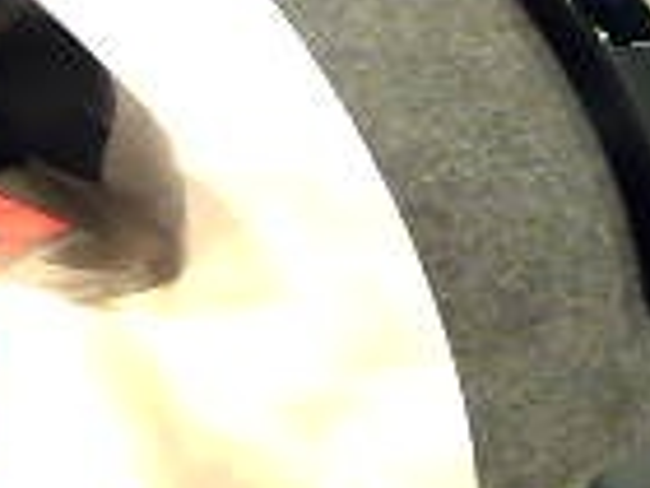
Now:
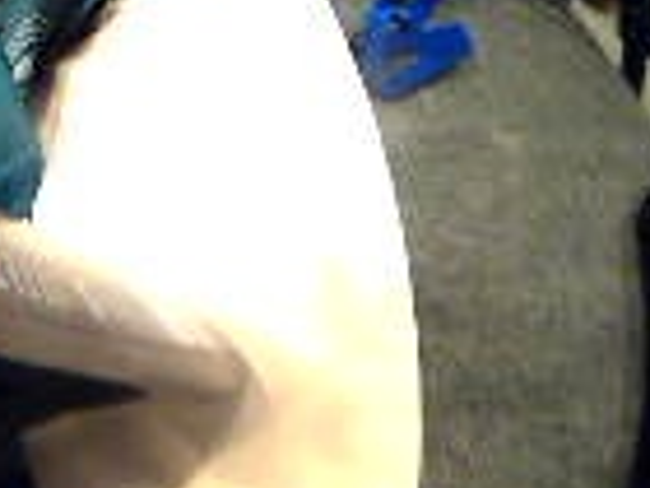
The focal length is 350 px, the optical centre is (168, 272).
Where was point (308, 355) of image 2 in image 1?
[258, 167]
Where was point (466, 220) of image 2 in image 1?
[361, 29]
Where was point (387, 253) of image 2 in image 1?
[300, 69]
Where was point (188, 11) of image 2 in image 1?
out of view
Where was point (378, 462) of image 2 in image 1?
[363, 239]
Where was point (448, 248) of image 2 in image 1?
[353, 51]
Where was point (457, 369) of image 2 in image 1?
[401, 139]
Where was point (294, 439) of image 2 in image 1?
[272, 248]
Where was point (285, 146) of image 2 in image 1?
[186, 21]
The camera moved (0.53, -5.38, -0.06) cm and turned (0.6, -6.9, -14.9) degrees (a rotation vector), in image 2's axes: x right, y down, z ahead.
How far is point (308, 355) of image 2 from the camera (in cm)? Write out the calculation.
In image 1: (258, 167)
Lens distortion: too large to triangulate
Depth by eye ≈ 11.6 cm
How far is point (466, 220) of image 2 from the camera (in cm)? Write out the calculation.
In image 1: (361, 29)
Lens distortion: too large to triangulate
Depth by eye ≈ 10.2 cm
